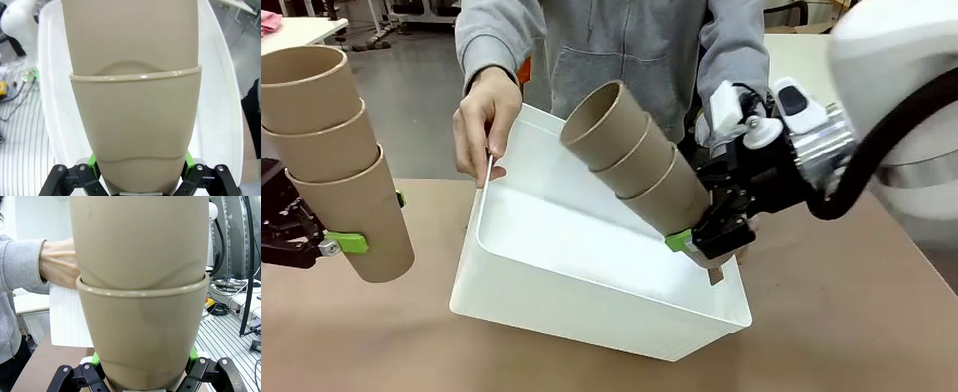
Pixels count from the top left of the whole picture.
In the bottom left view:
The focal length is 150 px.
Input: the spot at pixel column 237, row 227 vs the spot at pixel column 156, row 351, which is further away
Tell me briefly.
Output: Looks like the spot at pixel column 237, row 227.
Input: Need the farther of the spot at pixel column 63, row 227 and the spot at pixel column 241, row 370 from the camera. Tell me briefly.
Output: The spot at pixel column 63, row 227, it's more distant.
Input: Depth estimate for the spot at pixel column 179, row 360, please. Tell me briefly.
Output: It's about 0.08 metres away.
Input: Give me the range from the camera to the spot at pixel column 61, row 235. Tell me briefly.
Output: Around 2.90 metres.
Input: Would you say the spot at pixel column 65, row 230 sits under 2 metres away from the camera? True or false?
Output: false
Input: what is distance between the spot at pixel column 65, row 230 and the spot at pixel column 63, row 227
Tell me briefly.
Output: I get 0.11 metres.
